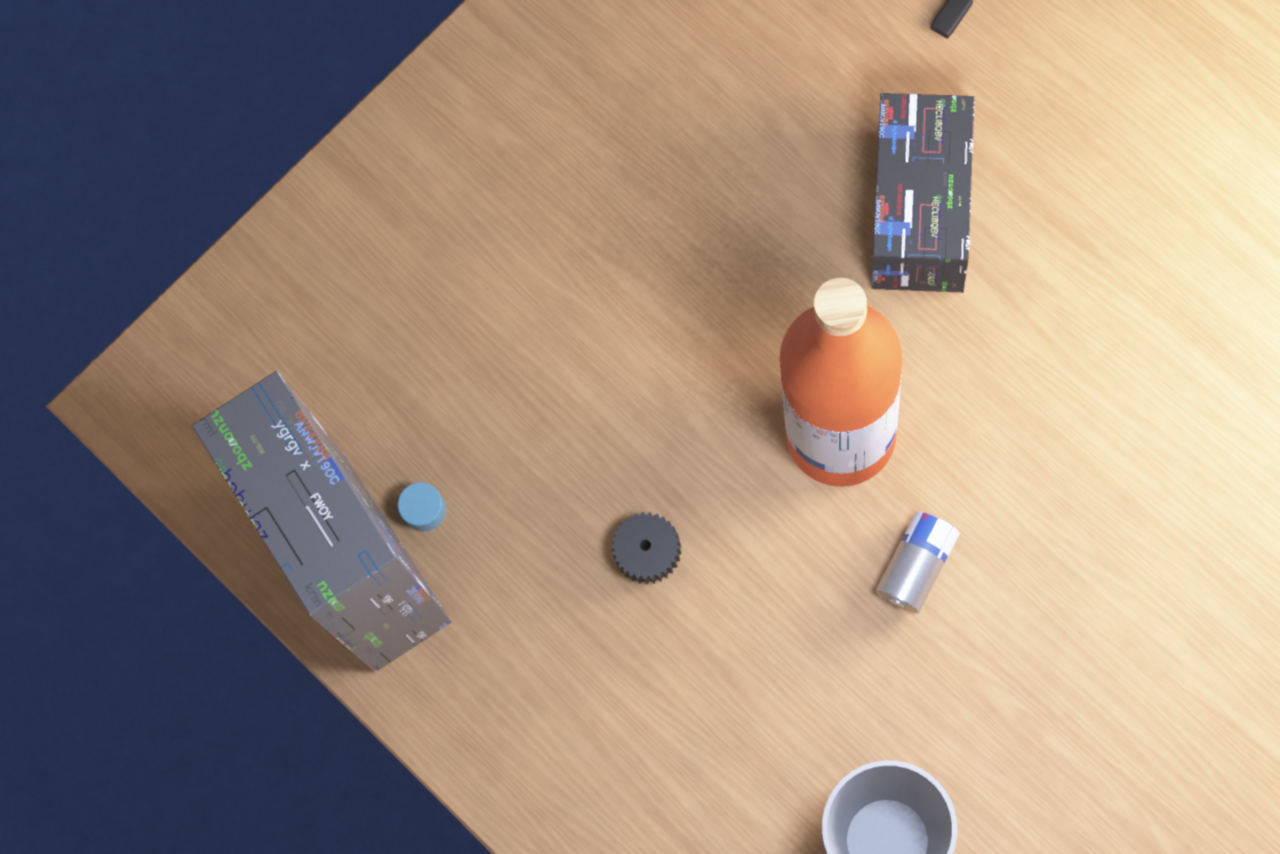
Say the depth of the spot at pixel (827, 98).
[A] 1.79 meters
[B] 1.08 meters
[A] 1.79 meters
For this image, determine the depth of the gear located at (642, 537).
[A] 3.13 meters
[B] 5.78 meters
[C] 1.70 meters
[C] 1.70 meters
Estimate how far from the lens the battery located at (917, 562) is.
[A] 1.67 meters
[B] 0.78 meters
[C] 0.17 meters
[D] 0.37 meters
[A] 1.67 meters
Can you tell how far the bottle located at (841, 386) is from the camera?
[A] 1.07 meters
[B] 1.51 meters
[B] 1.51 meters
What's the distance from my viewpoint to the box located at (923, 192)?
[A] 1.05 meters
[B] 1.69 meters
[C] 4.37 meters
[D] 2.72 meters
[B] 1.69 meters
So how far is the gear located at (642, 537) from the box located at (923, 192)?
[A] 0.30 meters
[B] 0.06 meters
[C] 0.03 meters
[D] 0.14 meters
[A] 0.30 meters
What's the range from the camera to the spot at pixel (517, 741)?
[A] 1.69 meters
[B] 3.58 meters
[A] 1.69 meters
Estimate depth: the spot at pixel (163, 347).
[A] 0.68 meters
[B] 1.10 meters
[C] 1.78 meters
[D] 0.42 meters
[C] 1.78 meters
